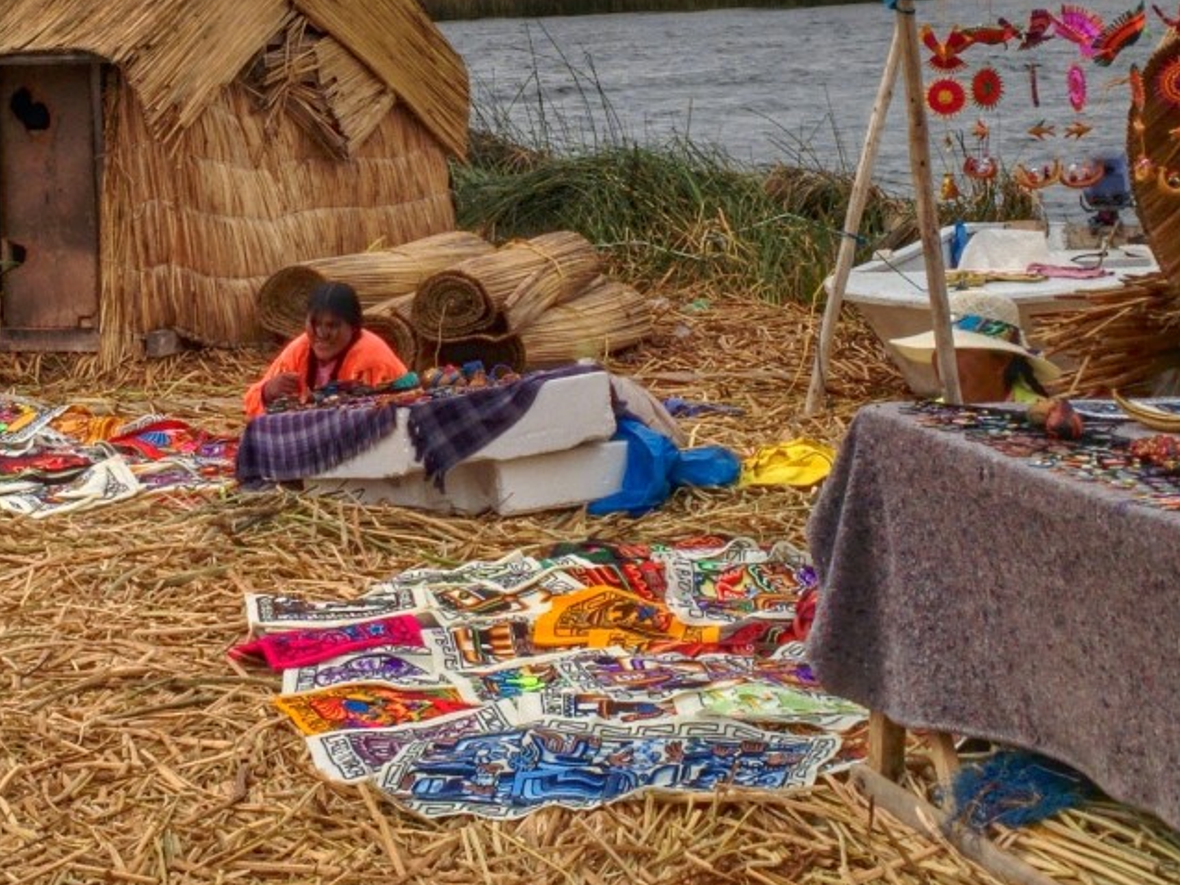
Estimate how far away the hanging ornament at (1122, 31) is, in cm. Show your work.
Opposite edges: (1092, 58), (1146, 14)
Physical span ≈ 18.0 cm
Span in the image = √((1146 - 1092)² + (58 - 14)²) = 70 px
Focal length ≈ 1930 px
Depth = focal length × physical span / span in the image = 1930 × 18.0 / 70 = 496.3 cm
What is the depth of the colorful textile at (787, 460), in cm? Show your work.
Opposite edges: (743, 462), (832, 465)
Physical span ≈ 31.0 cm
Span in the image = √((832 - 743)² + (465 - 462)²) = 89 px
Depth = focal length × physical span / span in the image = 1930 × 31.0 / 89 = 672.2 cm
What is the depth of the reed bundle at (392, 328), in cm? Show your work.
Opposite edges: (392, 299), (407, 367)
Physical span ≈ 31.7 cm
Span in the image = √((407 - 392)² + (367 - 299)²) = 70 px
Depth = focal length × physical span / span in the image = 1930 × 31.7 / 70 = 874.0 cm
